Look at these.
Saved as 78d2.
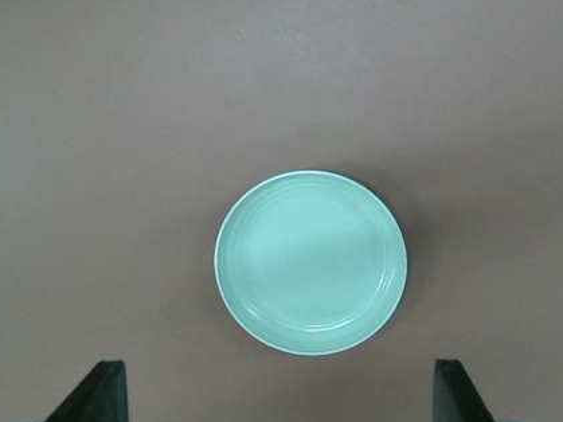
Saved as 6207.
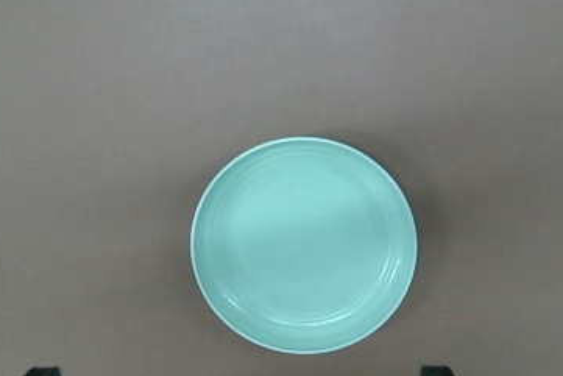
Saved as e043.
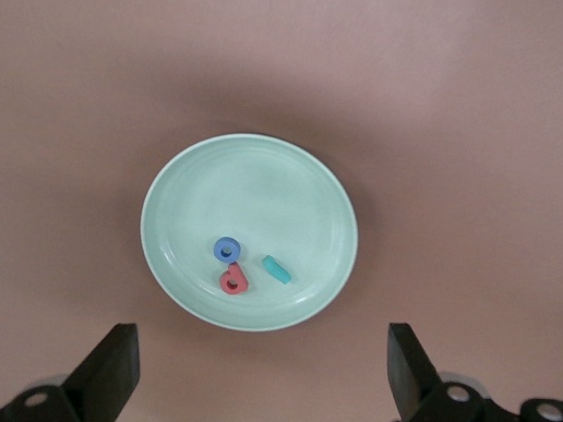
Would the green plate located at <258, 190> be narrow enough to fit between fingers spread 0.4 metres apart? yes
